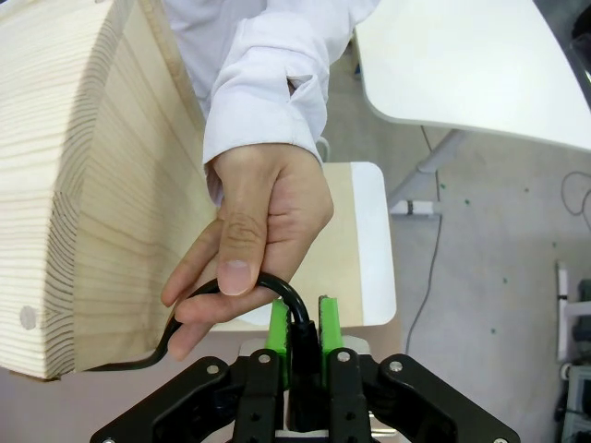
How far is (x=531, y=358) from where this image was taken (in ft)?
4.144

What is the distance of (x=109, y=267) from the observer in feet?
0.432

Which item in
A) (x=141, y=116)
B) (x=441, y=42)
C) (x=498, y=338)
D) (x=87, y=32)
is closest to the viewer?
(x=87, y=32)

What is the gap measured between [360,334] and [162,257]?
0.976 ft

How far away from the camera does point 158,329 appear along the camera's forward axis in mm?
191

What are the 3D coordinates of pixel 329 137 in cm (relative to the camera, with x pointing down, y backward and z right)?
(-42.5, -149.3, 15.2)

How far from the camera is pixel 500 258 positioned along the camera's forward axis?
1.373 metres

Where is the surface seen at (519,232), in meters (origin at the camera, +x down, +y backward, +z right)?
(0.013, -1.406, 1.110)

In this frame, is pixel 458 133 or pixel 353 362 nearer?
pixel 353 362

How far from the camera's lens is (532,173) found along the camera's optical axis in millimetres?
1484

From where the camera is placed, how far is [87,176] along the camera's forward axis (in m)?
0.113

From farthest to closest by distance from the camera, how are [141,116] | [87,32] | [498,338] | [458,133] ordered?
1. [498,338]
2. [458,133]
3. [141,116]
4. [87,32]

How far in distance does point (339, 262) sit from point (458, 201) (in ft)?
4.186

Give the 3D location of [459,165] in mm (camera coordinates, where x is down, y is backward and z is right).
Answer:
(-310, -1472, 793)

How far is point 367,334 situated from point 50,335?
388 millimetres

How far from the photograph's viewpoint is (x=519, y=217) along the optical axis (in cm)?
142.5

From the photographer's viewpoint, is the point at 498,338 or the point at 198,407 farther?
the point at 498,338

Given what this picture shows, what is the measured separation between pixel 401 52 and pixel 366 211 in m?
0.362

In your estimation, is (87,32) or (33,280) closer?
(33,280)

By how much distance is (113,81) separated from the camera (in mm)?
126

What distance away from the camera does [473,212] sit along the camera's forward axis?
55.95 inches

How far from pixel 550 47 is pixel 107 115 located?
3.282 ft

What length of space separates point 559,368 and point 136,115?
6.532 ft
